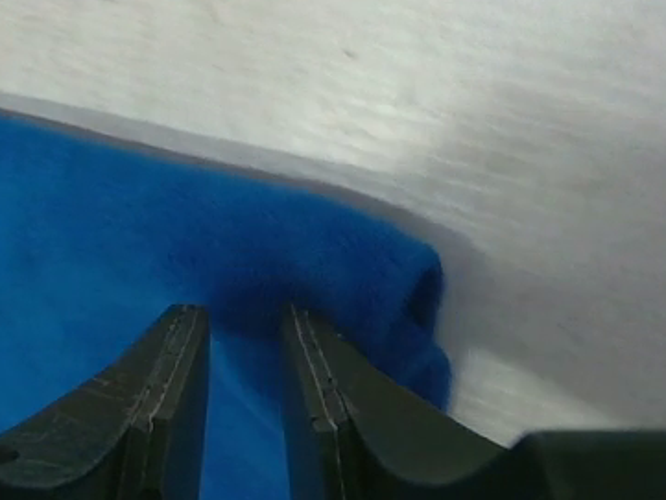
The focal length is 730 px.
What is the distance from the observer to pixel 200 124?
175 millimetres

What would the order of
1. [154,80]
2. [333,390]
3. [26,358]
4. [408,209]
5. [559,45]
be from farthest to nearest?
[26,358], [154,80], [408,209], [559,45], [333,390]

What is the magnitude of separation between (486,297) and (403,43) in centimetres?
5.4

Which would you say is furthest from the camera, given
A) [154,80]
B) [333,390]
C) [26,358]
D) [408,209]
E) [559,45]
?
[26,358]

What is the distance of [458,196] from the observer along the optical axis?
0.149m

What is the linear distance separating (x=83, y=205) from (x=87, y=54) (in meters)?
0.040

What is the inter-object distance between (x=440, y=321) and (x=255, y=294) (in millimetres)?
41

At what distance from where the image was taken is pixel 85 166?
18.4 centimetres

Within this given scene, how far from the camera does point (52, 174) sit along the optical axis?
0.189 meters

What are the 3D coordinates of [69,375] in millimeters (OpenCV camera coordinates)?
(-81, 39, 216)

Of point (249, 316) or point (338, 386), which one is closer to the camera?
point (338, 386)

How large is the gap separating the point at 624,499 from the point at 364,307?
11.6cm

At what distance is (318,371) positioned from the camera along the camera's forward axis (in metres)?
0.105

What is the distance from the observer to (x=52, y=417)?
0.273ft

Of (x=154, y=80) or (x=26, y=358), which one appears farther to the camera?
(x=26, y=358)

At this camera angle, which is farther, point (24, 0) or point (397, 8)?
point (24, 0)

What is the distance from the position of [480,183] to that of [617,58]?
3.3 centimetres

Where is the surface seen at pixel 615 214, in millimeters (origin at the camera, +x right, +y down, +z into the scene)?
(50, -6, 137)

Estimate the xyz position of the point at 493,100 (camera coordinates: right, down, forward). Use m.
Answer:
(0.030, -0.028, 0.139)

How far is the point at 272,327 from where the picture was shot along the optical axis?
16.3 centimetres

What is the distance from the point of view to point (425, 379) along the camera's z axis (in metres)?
0.154

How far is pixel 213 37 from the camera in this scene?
0.164 m

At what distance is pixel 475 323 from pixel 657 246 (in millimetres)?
39
